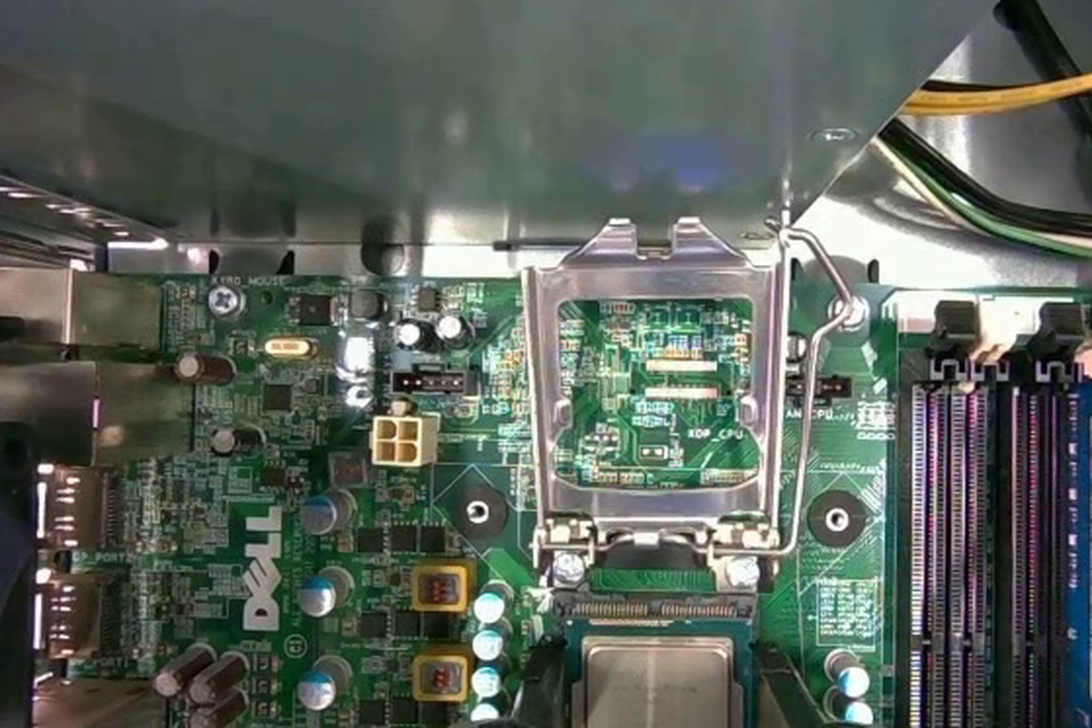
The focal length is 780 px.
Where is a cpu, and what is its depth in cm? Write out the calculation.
Location: (659, 719)
Edges: (585, 718), (731, 718)
Size in pixels = 731 - 585 = 146 px
Physical size ≈ 2.9 cm
Depth = focal length × physical size / size in pixels = 780 × 2.9 / 146 = 15.5 cm
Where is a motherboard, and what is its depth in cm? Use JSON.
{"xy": [286, 404], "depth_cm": 16.6}
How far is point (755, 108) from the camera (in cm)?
8.9
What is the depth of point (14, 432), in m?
0.110
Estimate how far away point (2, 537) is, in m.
0.110
